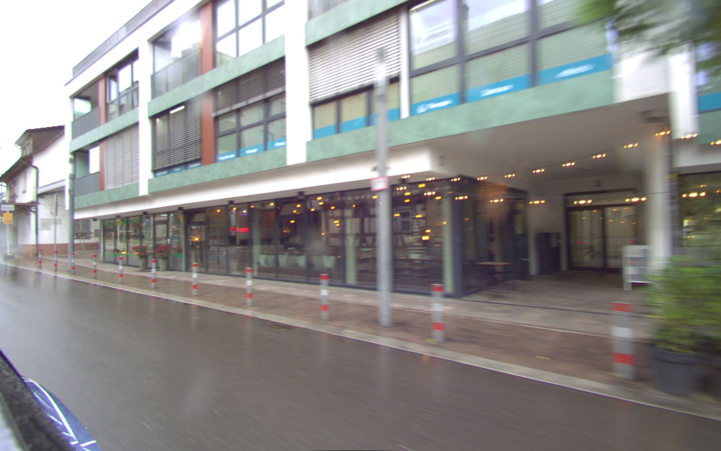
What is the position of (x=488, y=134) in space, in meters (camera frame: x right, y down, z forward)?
(2.51, -1.64, 7.05)

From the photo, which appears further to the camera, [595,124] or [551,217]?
[551,217]

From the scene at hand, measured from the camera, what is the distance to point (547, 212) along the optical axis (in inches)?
531

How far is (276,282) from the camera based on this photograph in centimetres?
1139

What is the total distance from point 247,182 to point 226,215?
21.1ft

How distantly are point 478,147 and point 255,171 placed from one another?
5.86 metres

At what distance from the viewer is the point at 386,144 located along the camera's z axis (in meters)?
7.70

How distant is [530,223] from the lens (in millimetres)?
13837

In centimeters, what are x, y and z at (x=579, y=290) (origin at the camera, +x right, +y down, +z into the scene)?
(530, 153, 885)

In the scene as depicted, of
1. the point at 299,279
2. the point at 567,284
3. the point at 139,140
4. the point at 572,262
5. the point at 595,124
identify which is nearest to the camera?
the point at 595,124

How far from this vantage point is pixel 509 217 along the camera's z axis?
11145mm

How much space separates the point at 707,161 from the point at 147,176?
53.0 ft

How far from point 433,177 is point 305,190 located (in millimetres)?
3633

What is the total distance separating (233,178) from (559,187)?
11.0 meters

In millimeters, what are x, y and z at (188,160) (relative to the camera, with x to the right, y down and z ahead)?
(-5554, -2065, 12498)

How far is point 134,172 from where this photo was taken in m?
15.0

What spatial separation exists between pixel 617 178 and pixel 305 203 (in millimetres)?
10056

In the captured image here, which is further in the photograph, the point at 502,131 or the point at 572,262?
the point at 572,262

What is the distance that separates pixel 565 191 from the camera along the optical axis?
517 inches

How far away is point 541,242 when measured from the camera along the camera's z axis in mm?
12333

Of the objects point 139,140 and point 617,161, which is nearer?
point 617,161

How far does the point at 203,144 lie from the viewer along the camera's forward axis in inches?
472

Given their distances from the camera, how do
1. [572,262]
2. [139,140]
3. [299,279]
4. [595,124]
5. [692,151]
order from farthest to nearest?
[139,140] > [572,262] > [299,279] > [692,151] > [595,124]
